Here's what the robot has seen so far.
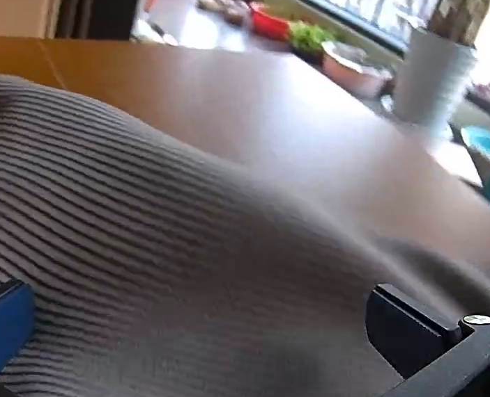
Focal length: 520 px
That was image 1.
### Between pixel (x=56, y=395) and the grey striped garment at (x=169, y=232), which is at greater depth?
The grey striped garment at (x=169, y=232)

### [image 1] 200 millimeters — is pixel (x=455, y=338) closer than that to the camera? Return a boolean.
True

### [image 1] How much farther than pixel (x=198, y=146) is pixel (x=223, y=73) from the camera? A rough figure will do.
About 119 millimeters

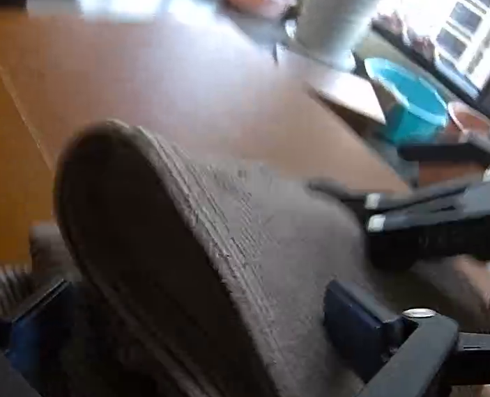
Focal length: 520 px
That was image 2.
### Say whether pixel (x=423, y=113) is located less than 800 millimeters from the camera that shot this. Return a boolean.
False

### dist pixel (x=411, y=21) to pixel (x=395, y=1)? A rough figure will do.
About 113 millimeters

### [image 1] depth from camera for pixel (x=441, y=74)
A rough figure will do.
About 1786 millimeters

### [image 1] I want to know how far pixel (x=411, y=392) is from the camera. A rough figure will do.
About 77 millimeters

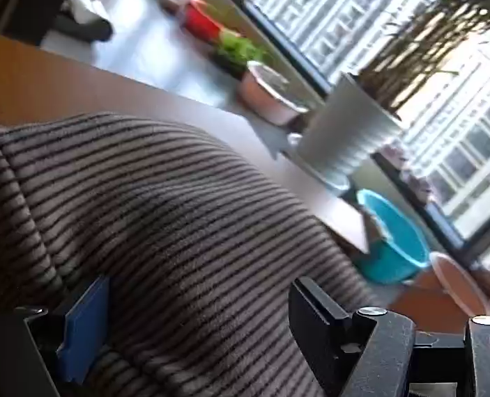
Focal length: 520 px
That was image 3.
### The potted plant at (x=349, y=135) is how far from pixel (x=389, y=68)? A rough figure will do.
About 313 millimeters

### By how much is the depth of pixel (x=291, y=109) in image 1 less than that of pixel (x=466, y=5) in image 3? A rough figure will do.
1332 millimeters

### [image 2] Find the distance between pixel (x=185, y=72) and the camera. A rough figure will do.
About 401 millimeters

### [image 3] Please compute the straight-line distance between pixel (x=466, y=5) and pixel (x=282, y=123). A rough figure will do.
About 952 millimeters

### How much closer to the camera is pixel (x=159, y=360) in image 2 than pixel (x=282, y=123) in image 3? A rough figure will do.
2168 millimeters

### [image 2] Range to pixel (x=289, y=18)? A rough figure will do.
About 2272 millimeters

